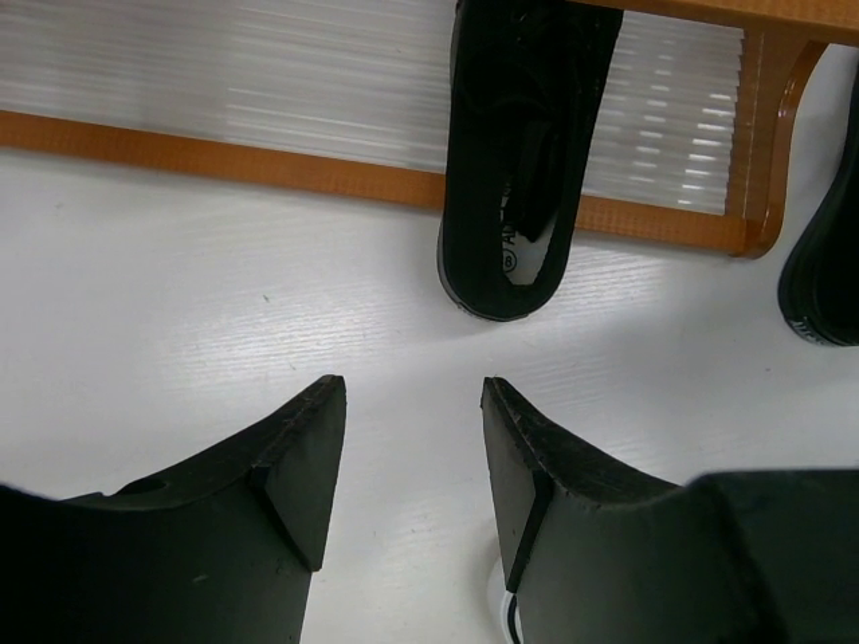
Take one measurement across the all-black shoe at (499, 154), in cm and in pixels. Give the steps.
True size ≈ 6.6 cm
Opposite edges: (449, 145), (584, 170)
Size in the image = √((584 − 449)² + (170 − 145)²) = 137 px
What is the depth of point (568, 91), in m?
0.229
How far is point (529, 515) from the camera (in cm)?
8.2
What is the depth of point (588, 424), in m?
0.318
